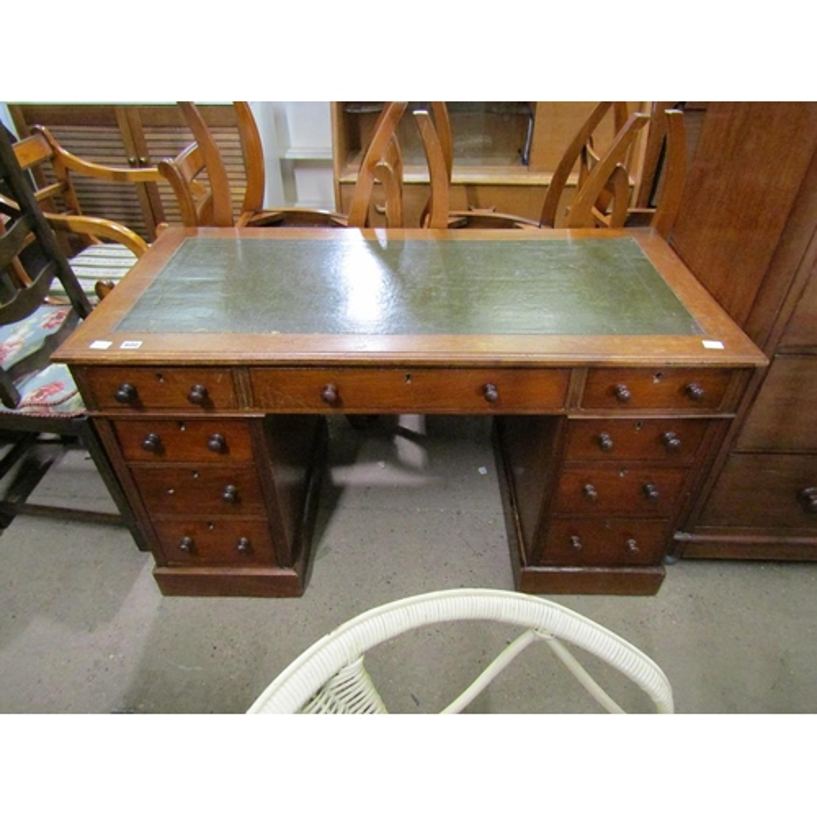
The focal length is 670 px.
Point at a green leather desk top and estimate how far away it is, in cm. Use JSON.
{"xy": [410, 290], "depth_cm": 145.8}
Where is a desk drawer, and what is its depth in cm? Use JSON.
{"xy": [409, 391], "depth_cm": 134.1}
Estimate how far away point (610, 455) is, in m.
1.451
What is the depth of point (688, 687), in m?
1.531
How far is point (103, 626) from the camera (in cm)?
164.1
